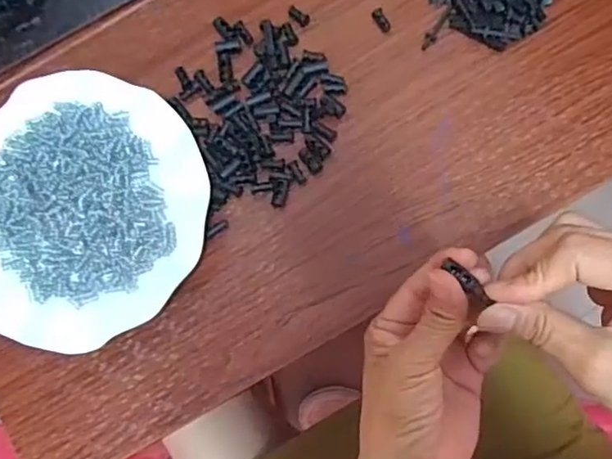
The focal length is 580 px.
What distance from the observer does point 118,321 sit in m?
0.376

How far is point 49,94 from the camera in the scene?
418 millimetres

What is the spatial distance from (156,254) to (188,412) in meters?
0.107

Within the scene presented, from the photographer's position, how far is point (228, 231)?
1.324 ft

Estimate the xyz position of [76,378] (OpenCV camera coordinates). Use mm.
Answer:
(-156, 102, 388)

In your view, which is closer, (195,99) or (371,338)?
(371,338)

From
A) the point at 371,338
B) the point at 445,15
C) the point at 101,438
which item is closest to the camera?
the point at 371,338

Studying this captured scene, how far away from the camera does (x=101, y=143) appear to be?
16.06 inches

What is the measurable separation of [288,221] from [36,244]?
0.173 m

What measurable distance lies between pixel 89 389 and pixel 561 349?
0.298 metres

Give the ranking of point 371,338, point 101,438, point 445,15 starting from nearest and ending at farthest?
point 371,338 → point 101,438 → point 445,15

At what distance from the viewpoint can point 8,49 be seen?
43.6cm

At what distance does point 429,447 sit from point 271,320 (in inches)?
5.61

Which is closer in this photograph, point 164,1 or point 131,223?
point 131,223

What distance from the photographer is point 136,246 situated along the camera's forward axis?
1.277 feet

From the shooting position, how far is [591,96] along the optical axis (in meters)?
0.397

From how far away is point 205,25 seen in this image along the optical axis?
0.435 metres

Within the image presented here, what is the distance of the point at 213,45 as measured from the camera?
43.2 centimetres

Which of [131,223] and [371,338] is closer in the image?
[371,338]

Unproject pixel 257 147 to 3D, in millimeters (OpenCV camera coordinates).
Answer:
(-33, -55, 406)

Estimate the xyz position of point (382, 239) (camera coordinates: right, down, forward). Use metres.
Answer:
(0.052, 0.007, 0.391)

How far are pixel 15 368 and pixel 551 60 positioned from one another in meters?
0.423

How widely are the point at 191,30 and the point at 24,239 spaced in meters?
0.189
